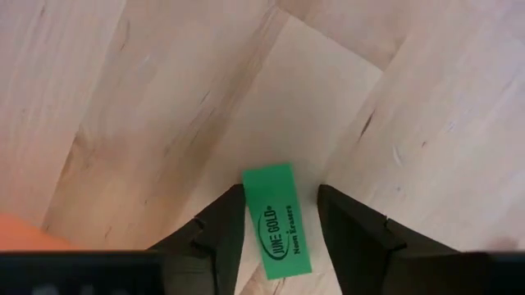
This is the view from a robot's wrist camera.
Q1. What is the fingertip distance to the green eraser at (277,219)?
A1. 1.3 cm

